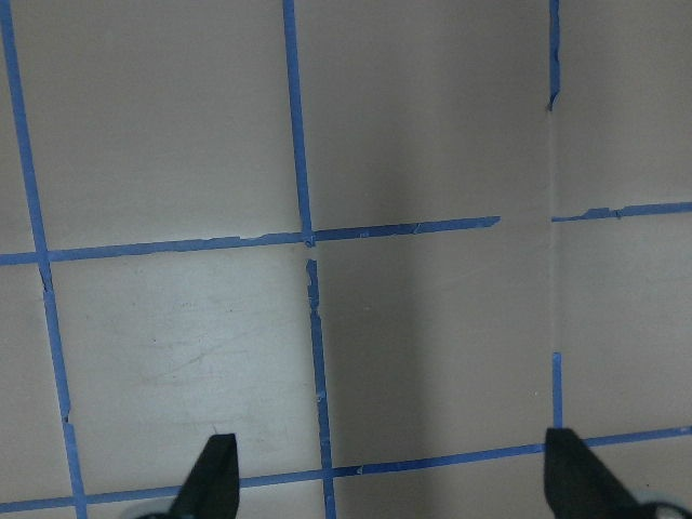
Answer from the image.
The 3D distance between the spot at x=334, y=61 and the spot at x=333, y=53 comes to 7 mm.
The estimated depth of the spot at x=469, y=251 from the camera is 490 mm.
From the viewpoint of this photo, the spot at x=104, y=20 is 434 mm away.
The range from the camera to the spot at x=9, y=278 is 455 mm.
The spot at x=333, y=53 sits 455 mm from the camera.
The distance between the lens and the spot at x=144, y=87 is 444 mm.
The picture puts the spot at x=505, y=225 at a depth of 490 mm.
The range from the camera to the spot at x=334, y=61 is 456 mm.
